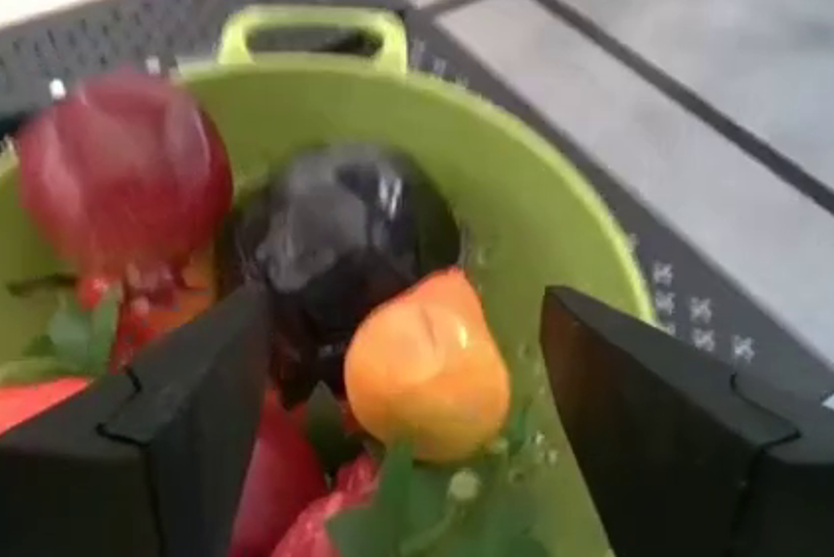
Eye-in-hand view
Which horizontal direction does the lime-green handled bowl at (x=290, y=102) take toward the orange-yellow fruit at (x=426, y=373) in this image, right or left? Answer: Right
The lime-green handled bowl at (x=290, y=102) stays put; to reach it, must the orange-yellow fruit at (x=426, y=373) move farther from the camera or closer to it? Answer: Farther
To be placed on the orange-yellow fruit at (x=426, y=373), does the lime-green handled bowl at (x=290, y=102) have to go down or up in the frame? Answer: Down
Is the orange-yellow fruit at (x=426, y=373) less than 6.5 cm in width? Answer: Yes
